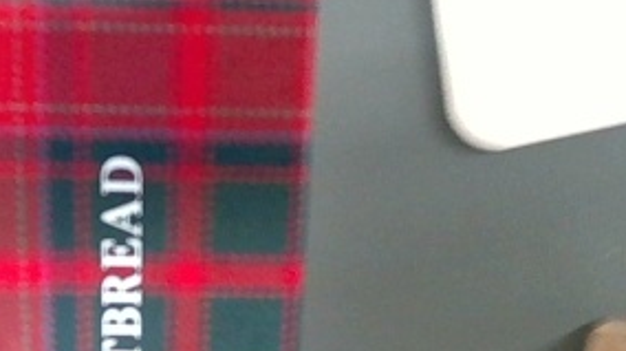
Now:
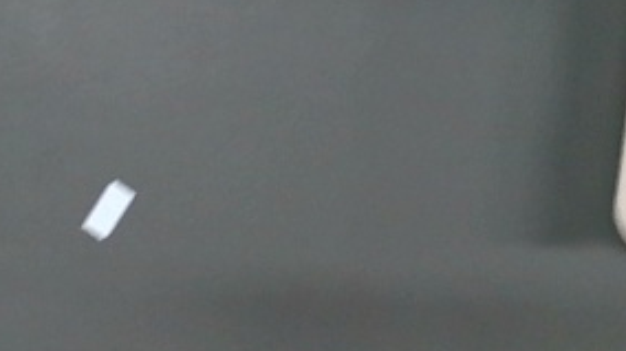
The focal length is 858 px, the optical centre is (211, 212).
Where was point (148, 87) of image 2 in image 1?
out of view
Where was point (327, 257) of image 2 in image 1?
hidden
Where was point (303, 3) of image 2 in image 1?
out of view
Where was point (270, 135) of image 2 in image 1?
hidden
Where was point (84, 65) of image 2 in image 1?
out of view
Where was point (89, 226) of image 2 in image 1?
out of view
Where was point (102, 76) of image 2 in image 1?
out of view
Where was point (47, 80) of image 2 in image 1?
out of view
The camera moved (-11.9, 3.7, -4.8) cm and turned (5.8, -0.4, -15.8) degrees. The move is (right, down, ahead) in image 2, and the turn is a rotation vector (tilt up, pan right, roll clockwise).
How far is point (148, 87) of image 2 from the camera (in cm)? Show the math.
In image 1: out of view, so can't triangulate
Depth by eye ≈ 57.4 cm
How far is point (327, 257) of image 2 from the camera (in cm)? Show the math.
In image 1: hidden, so can't triangulate
Depth by eye ≈ 59.3 cm
